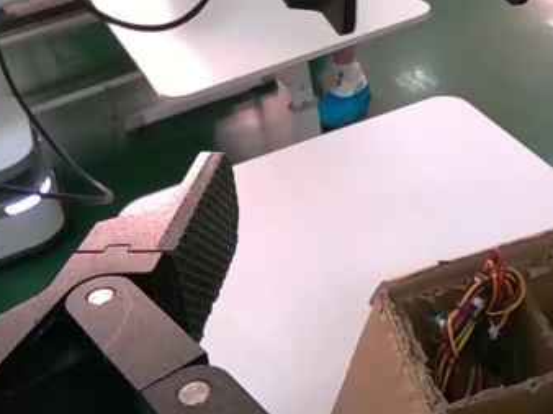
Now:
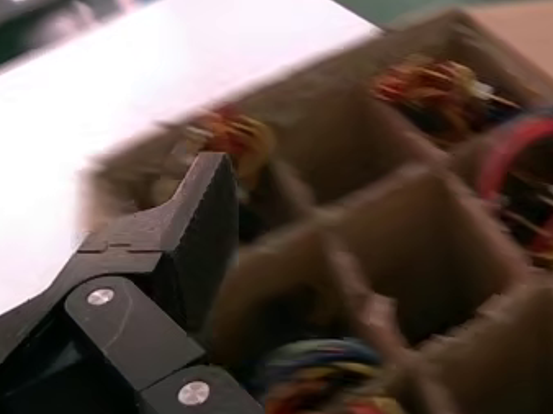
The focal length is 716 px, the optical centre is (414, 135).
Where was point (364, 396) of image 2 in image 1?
out of view
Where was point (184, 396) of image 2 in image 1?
on the gripper
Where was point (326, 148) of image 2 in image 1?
out of view
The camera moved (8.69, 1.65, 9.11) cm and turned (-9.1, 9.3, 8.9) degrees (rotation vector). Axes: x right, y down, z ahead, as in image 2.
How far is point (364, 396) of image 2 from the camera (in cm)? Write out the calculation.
Match in image 1: out of view, so can't triangulate
Depth by eye ≈ 29.9 cm
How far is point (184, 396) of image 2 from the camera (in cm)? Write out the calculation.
Match in image 1: it moves with the camera, so can't triangulate
Depth by eye ≈ 8.1 cm
